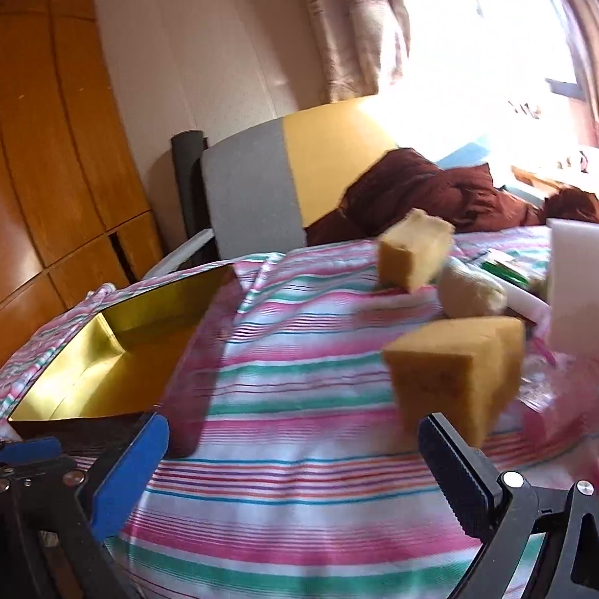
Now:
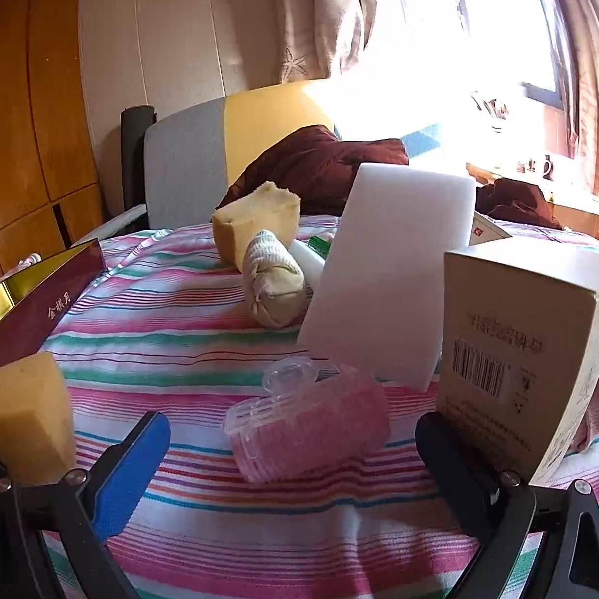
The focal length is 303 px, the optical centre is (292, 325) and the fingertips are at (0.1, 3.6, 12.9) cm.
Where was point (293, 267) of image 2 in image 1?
[501, 290]
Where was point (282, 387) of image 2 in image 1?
[538, 376]
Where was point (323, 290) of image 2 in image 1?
[558, 312]
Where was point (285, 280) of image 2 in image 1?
[498, 300]
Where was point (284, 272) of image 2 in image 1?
[497, 294]
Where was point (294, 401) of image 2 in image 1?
[559, 380]
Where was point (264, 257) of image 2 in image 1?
[483, 282]
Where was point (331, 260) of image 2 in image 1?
[556, 292]
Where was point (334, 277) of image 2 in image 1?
[563, 304]
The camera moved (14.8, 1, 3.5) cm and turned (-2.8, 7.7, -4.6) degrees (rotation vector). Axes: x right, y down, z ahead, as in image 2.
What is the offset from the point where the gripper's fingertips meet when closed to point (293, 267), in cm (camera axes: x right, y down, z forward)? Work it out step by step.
Match in image 1: (501, 290)
Lens distortion: too large to triangulate
Estimated depth: about 19.1 cm
Right of the camera = (x - centre x) * depth / focal length = (293 - 292) * 19.1 / 303 = 0.1 cm
Down from the camera = (y - centre y) * depth / focal length = (267 - 325) * 19.1 / 303 = -3.7 cm
From the fingertips = (right, down, depth) - fingertips = (0.1, -3.7, 19.1) - (0.1, 3.6, 12.9) = (0.0, -7.3, 6.2) cm
Between the fingers? no
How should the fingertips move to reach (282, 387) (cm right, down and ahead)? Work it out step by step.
Match in image 1: (538, 376)
Lens distortion: too large to triangulate
Estimated depth: about 14.3 cm
Right of the camera = (x - centre x) * depth / focal length = (282 - 292) * 14.3 / 303 = -0.5 cm
Down from the camera = (y - centre y) * depth / focal length = (387 - 325) * 14.3 / 303 = 2.9 cm
From the fingertips = (right, down, depth) - fingertips = (-0.5, 2.9, 14.3) - (0.1, 3.6, 12.9) = (-0.6, -0.7, 1.4) cm
Between the fingers? maybe
